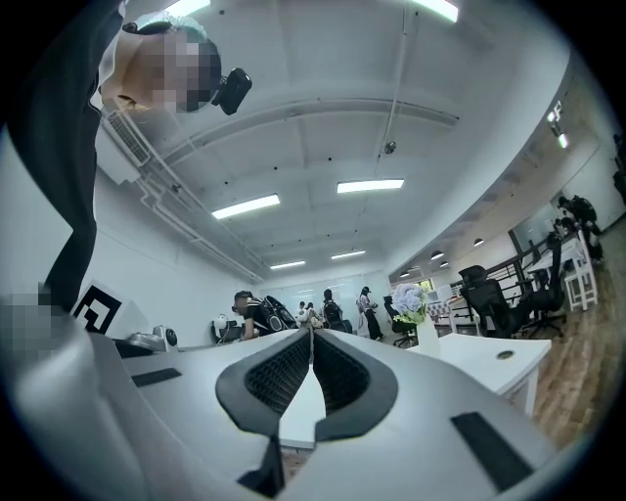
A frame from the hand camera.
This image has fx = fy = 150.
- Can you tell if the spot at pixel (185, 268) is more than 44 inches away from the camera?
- Yes
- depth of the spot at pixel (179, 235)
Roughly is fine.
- About 261 centimeters
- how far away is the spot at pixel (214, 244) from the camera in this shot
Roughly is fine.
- About 363 centimeters
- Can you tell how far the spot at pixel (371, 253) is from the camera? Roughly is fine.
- About 606 centimeters
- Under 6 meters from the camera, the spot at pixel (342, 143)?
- Yes
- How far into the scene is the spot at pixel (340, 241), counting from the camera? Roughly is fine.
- About 563 centimeters
